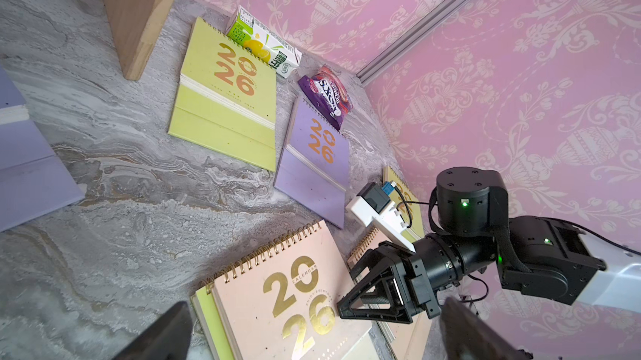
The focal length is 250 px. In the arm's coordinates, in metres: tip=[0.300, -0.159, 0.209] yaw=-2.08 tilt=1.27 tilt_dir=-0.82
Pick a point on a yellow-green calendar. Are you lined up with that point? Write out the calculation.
Yellow-green calendar: at (212, 336)
Where the gripper would land if it went straight down: (150, 350)
Offset right in the image ≈ 0.043 m
Offset up in the image ≈ 0.011 m
Image right, in the arm's axes = (cos(yaw), sin(yaw)) = (cos(-2.08), sin(-2.08)) = (-0.487, -0.873)
Image up, in the arm's axes = (-sin(yaw), cos(yaw)) = (0.873, -0.487)
Move = offset right · image right + offset up · image up = 0.043 · (-0.487, -0.873) + 0.011 · (0.873, -0.487) = (-0.011, -0.043) m
New position = tip + move = (0.300, -0.159) + (-0.011, -0.043) = (0.289, -0.202) m
Length of the move = √((-0.011)² + (-0.043)²) = 0.044 m
Lined up (within 0.02 m)? 0.044 ≥ 0.02, so no
